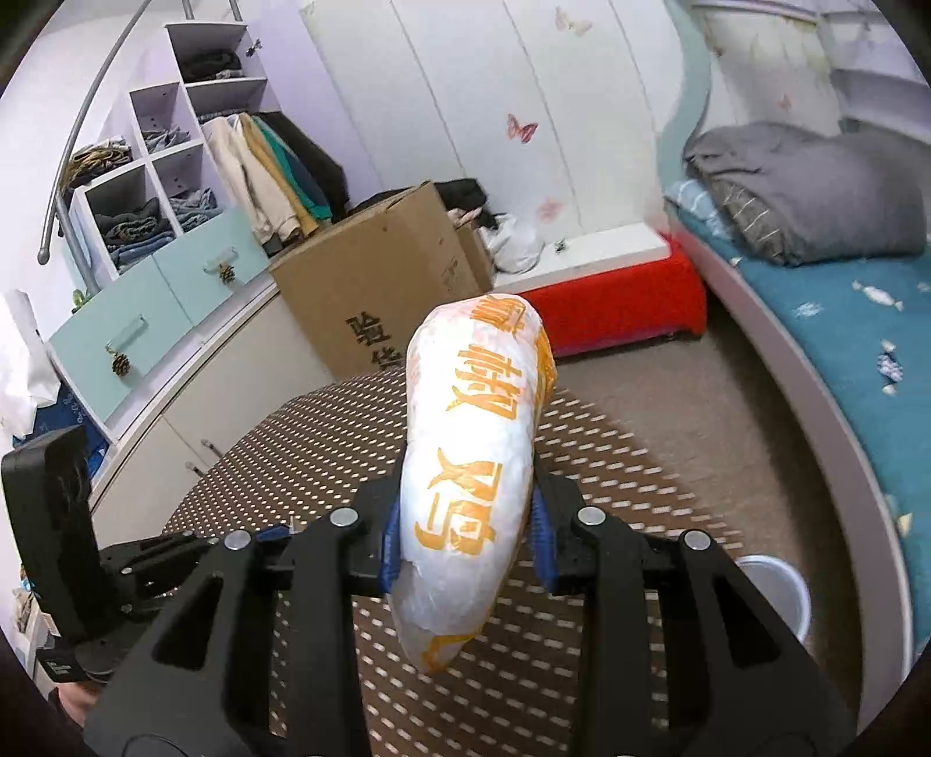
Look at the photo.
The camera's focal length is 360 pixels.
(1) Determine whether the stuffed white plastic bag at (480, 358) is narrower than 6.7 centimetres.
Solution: yes
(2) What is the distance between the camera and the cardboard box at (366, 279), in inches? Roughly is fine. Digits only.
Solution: 34
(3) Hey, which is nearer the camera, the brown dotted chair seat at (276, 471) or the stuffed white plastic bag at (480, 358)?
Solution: stuffed white plastic bag
